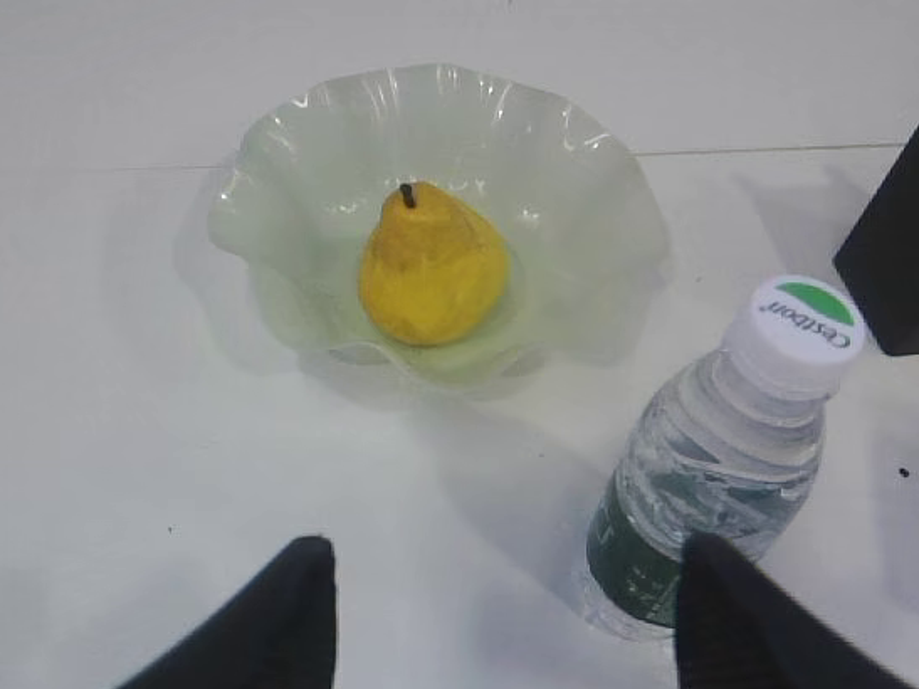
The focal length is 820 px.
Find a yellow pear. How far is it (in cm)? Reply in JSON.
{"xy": [435, 259], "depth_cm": 36.8}
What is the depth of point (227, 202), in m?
0.395
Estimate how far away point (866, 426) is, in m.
0.419
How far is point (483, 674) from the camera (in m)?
0.328
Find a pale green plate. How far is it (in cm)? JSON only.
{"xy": [567, 194], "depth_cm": 45.5}
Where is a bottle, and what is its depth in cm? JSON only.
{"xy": [723, 449], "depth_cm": 24.3}
